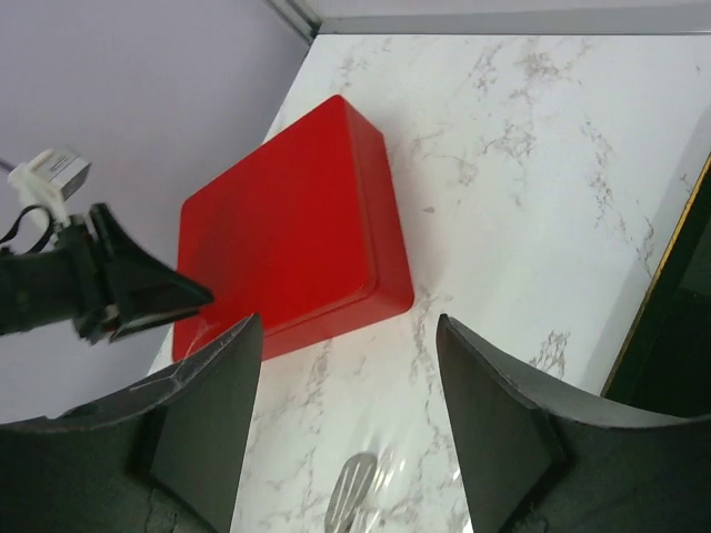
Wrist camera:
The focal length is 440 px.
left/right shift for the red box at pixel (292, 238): left 5 cm
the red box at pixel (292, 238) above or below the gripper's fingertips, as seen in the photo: above
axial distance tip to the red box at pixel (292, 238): 18 cm
